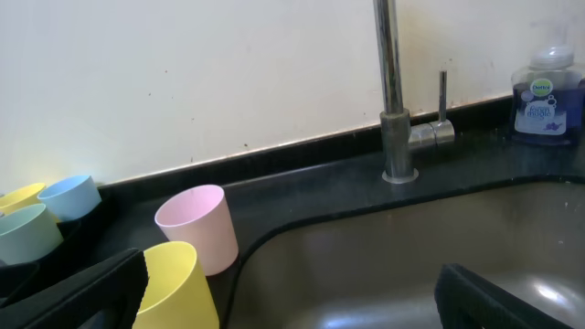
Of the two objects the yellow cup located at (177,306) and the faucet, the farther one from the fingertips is the faucet.
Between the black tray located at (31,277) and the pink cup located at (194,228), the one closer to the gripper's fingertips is the pink cup.
